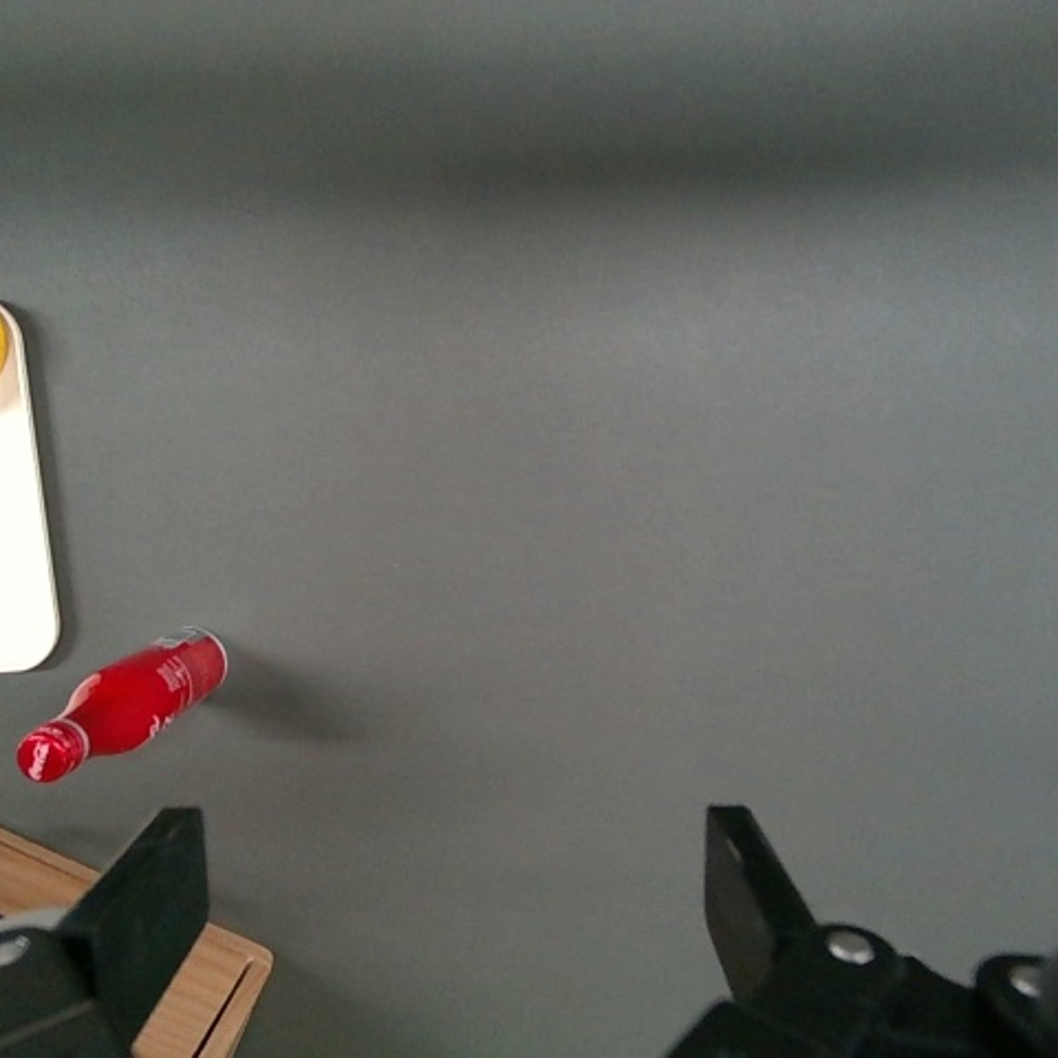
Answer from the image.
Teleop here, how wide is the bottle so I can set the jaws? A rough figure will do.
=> 0.05 m
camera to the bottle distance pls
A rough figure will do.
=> 0.49 m
